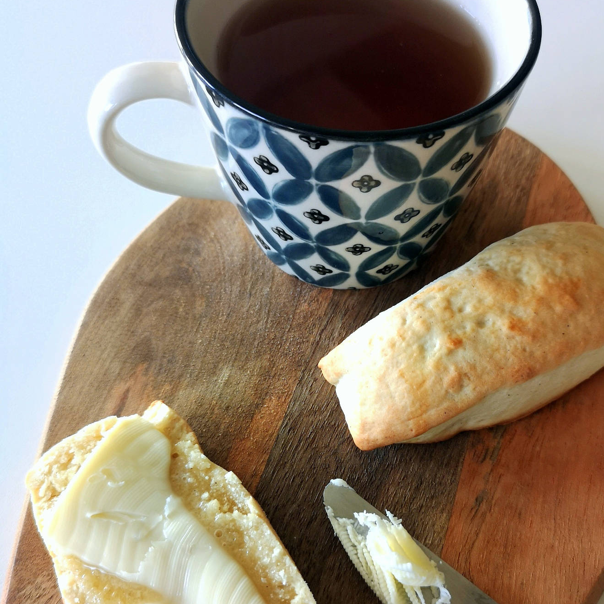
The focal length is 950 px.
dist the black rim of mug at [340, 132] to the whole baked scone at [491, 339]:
69 millimeters.
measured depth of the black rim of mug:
221 millimeters.
